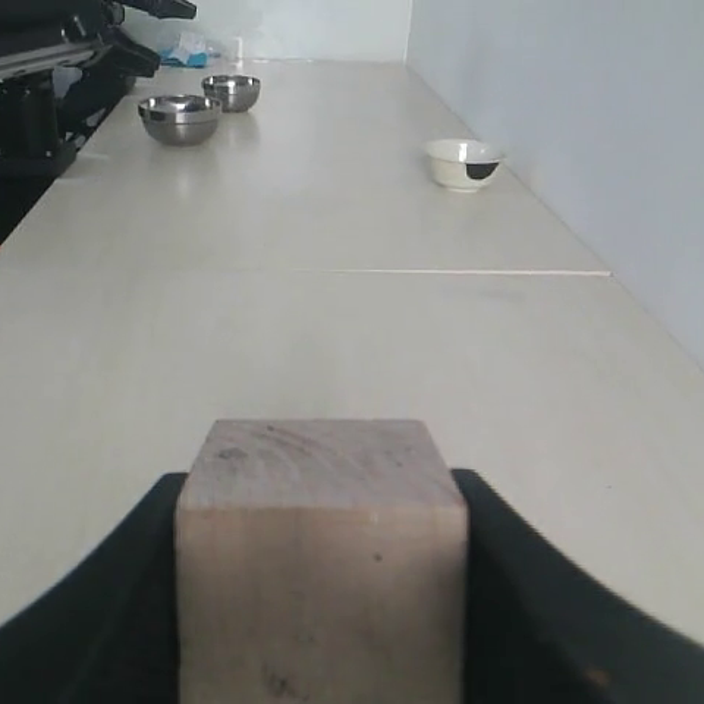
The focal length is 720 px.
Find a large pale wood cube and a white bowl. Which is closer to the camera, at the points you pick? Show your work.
Large pale wood cube: at (323, 534), depth ≈ 9.7 cm
White bowl: at (464, 165), depth ≈ 105.2 cm
Compare the depths: 9.7 < 105.2
Answer: large pale wood cube
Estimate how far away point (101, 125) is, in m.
1.339
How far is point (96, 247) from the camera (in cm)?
86.4
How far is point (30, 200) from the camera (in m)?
1.110
